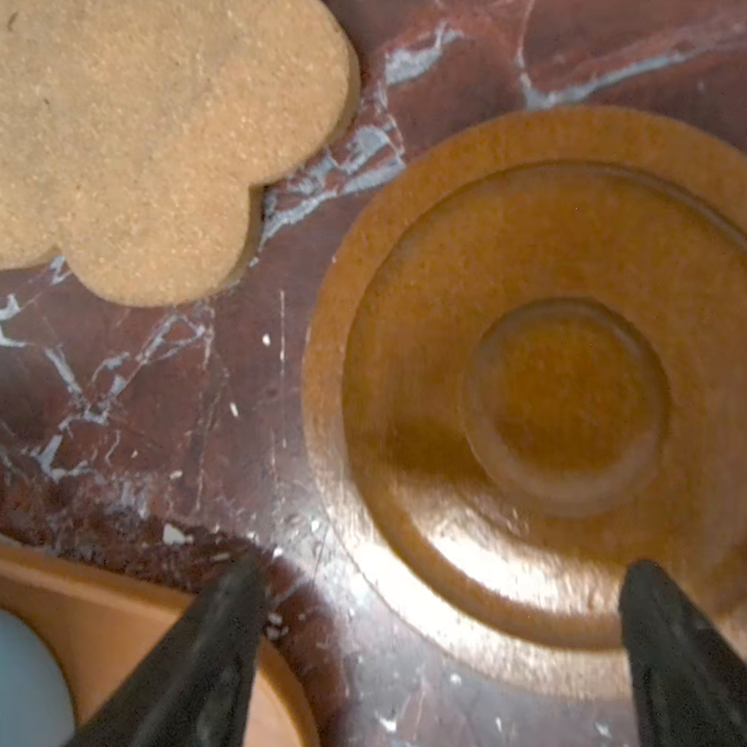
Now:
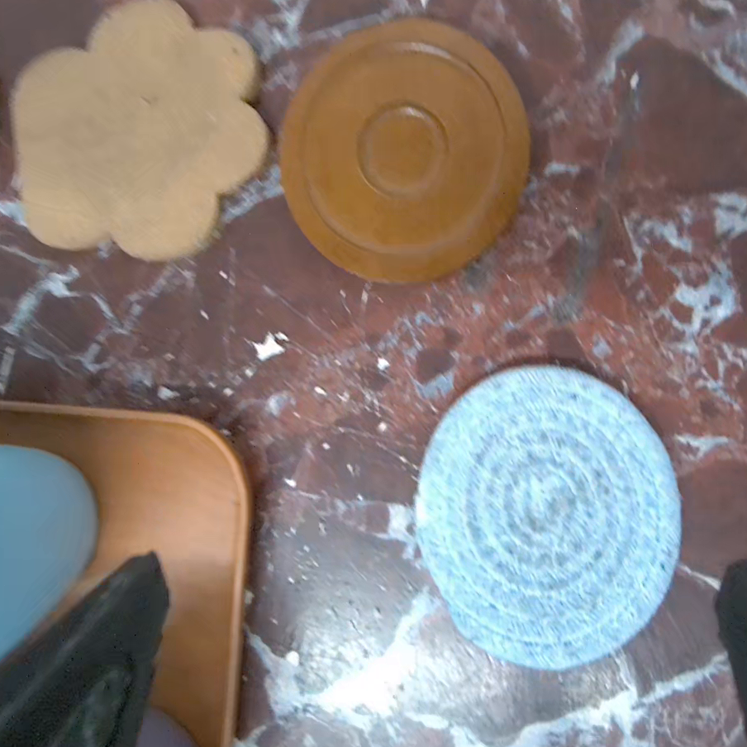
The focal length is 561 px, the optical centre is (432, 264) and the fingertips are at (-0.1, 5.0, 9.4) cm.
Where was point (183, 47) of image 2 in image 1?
out of view
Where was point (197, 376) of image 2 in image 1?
[224, 515]
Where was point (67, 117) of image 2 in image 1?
out of view
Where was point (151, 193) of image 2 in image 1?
[127, 176]
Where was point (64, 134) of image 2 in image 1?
out of view
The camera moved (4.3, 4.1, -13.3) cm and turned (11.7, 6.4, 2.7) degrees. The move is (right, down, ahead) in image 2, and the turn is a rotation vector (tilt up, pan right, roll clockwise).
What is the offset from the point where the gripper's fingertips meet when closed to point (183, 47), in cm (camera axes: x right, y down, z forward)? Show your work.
Match in image 1: out of view, so can't triangulate
Estimated depth ~ 26.1 cm
Right of the camera ~ -11.6 cm
Down from the camera ~ -9.5 cm
Offset = (right, down, depth) - fingertips = (-11.6, -9.5, 26.1) - (-0.1, 5.0, 9.4) = (-11.5, -14.5, 16.7) cm
Would closing now pinch that exact spot? no
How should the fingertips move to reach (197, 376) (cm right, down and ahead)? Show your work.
Match in image 1: (224, 515)
Lens distortion: small
Without the rotation = (224, 515) rotated by (-11.7, -6.4, -2.7) degrees = (133, 701)
Disparity in y = 701 - 376 = 325 px
Pixels from centre = 701 - 264 = 437 px
Depth = (focal length * move down - pixels from centre * move ahead) / disparity = (561 * 4.1 - 437 * (-13.3)) / 325 = (2300.1 - (-5812.1)) / 325 = 8112.2 / 325 = 25.0 cm
Right of the camera ~ -10.5 cm
Down from the camera ~ 4.7 cm
Offset = (right, down, depth) - fingertips = (-10.5, 4.7, 25.0) - (-0.1, 5.0, 9.4) = (-10.4, -0.3, 15.6) cm
Would closing now pinch that exact spot? no
